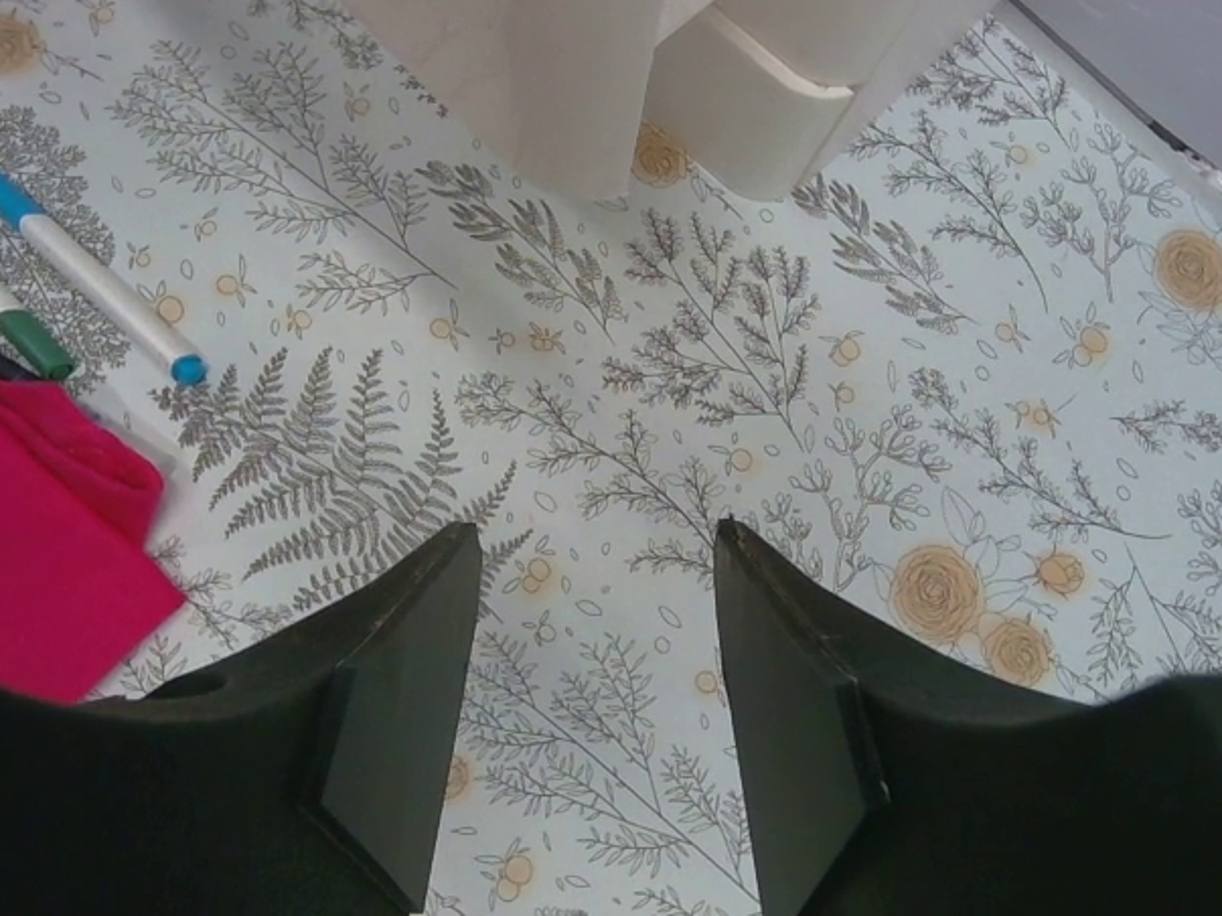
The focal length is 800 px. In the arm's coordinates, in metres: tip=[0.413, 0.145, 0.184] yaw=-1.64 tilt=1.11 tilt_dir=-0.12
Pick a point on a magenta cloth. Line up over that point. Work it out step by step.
Magenta cloth: pixel (59, 590)
Going straight down, the gripper lands at: (556, 588)
Offset right in the image ≈ -0.178 m
Offset up in the image ≈ -0.004 m
Image right, in the arm's axes = (cos(yaw), sin(yaw)) = (cos(-1.64), sin(-1.64)) = (-0.069, -0.998)
Image up, in the arm's axes = (-sin(yaw), cos(yaw)) = (0.998, -0.069)
Move = offset right × image right + offset up × image up = -0.178 × (-0.069, -0.998) + (-0.004) × (0.998, -0.069) = (0.008, 0.178) m
Goal = tip + move = (0.413, 0.145) + (0.008, 0.178) = (0.421, 0.323) m
Length of the move = √(0.008² + 0.178²) = 0.178 m
Lined up before the move (within 0.02 m)? 0.178 ≥ 0.02, so no
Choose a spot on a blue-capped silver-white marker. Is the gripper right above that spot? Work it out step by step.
Blue-capped silver-white marker: pixel (9, 201)
Going straight down, the gripper lands at: (556, 588)
Offset right in the image ≈ -0.223 m
Offset up in the image ≈ 0.149 m
Image right, in the arm's axes = (cos(yaw), sin(yaw)) = (cos(-1.64), sin(-1.64)) = (-0.069, -0.998)
Image up, in the arm's axes = (-sin(yaw), cos(yaw)) = (0.998, -0.069)
Move = offset right × image right + offset up × image up = -0.223 × (-0.069, -0.998) + 0.149 × (0.998, -0.069) = (0.164, 0.212) m
Goal = tip + move = (0.413, 0.145) + (0.164, 0.212) = (0.577, 0.357) m
Length of the move = √(0.164² + 0.212²) = 0.268 m
Lined up (within 0.02 m)? 0.268 ≥ 0.02, so no
